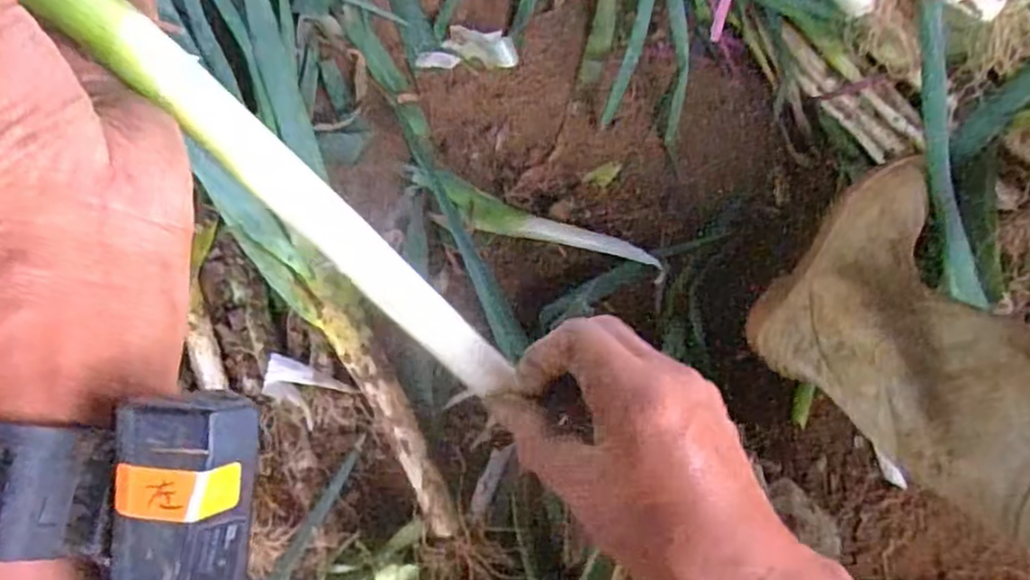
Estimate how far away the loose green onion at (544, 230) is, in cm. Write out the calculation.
Edges: (404, 172), (666, 276)
Physical size: about 31.3 cm
Apparent size = sqrt((666 - 404)^2 + (276 - 172)^2) = 282 px
Focal length: about 710 px
Depth = focal length * physical size / apparent size = 710 * 31.3 / 282 = 78.8 cm
